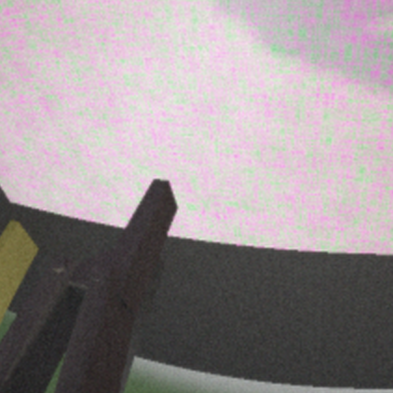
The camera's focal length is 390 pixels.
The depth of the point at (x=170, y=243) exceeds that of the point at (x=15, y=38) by 174 cm.
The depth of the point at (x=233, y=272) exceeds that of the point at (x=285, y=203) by 173 cm.
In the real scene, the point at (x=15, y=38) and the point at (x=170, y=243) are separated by 180 cm, point to point.
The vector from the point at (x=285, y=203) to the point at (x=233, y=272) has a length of 179 cm.
